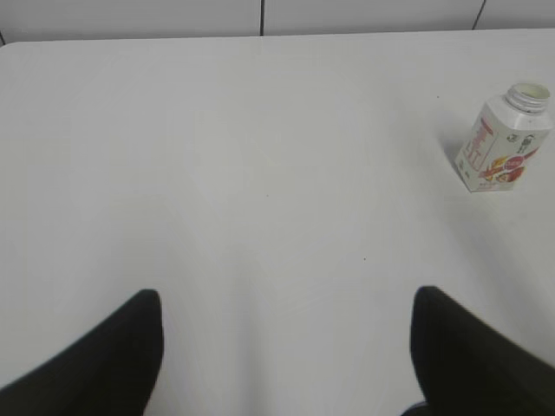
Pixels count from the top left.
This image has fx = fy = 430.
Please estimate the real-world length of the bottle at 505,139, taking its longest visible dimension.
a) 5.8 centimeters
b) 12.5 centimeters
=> b
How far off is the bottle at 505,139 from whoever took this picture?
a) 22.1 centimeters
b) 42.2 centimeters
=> b
